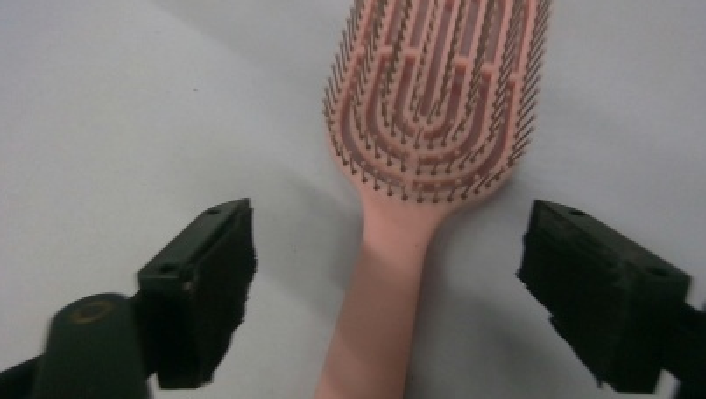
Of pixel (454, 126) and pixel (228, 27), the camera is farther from pixel (228, 27).
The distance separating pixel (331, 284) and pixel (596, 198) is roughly 10.1 centimeters.
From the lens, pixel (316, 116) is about 15.4 centimeters away.
